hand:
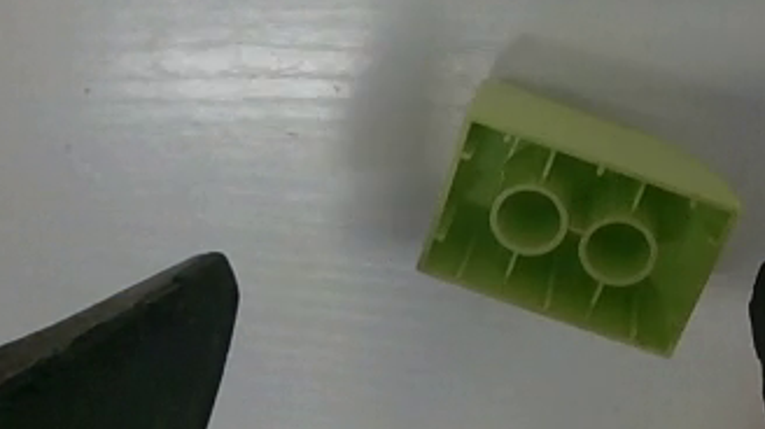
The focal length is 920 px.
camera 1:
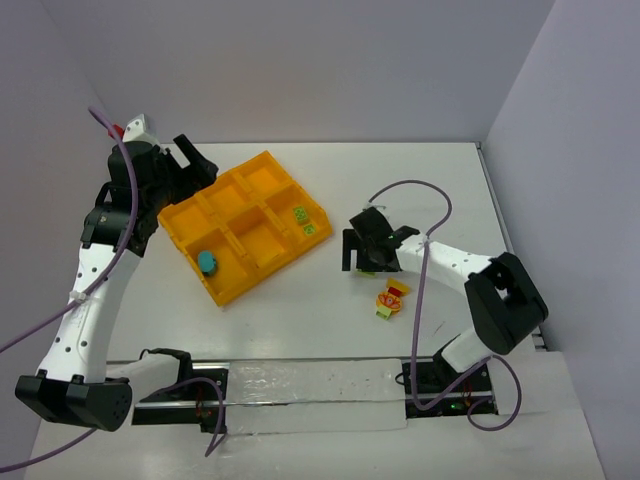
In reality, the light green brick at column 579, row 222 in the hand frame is 47 mm wide.
